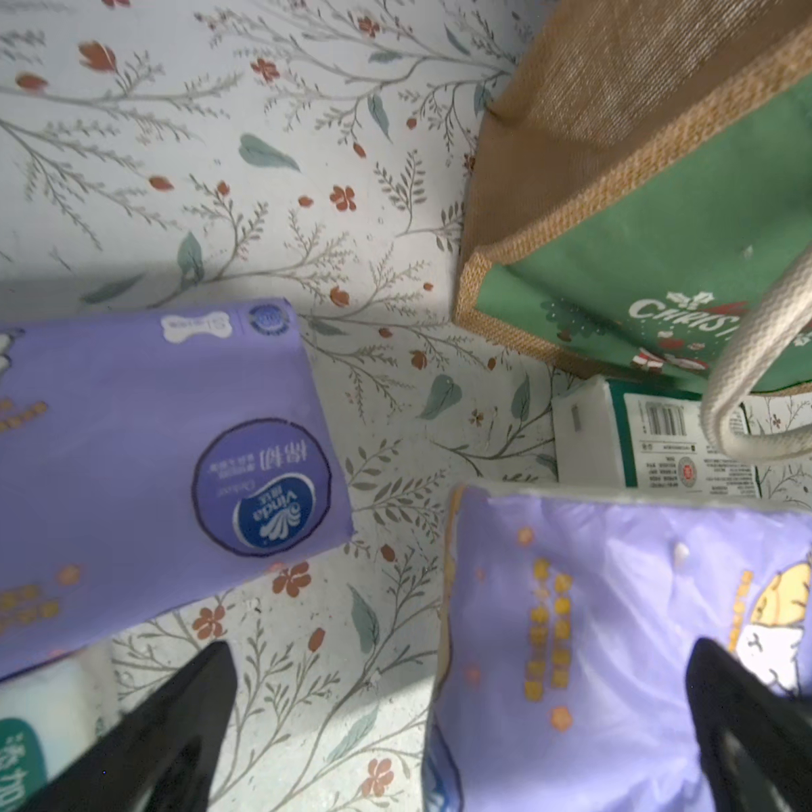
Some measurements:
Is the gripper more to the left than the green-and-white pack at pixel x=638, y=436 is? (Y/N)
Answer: Y
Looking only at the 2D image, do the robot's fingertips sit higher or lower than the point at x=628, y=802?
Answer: The robot's fingertips are higher in the 2D image.
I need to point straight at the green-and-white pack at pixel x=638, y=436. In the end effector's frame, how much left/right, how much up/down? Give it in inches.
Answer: Move the gripper 4 in to the right and 2 in down.
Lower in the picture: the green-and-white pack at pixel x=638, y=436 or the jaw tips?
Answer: The jaw tips are lower in the picture.
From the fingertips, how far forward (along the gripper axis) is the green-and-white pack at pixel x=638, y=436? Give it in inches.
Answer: 7 in in the pointing direction.
